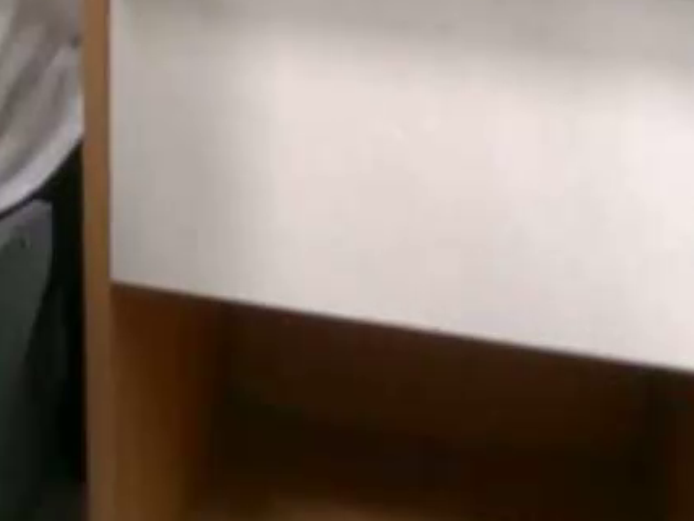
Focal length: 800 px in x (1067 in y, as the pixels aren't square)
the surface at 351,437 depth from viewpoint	69.9 cm
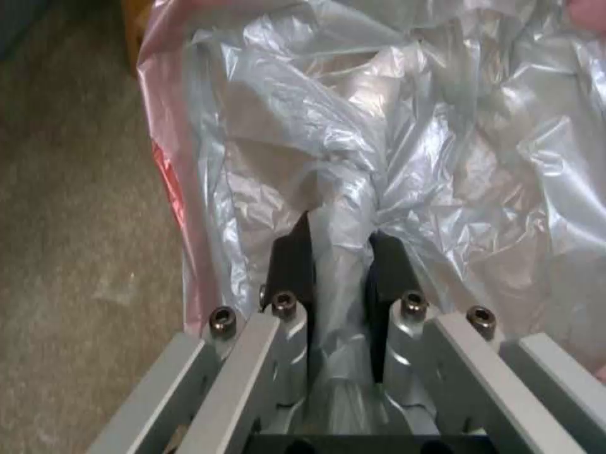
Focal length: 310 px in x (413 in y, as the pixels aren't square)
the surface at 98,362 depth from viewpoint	34.3 cm
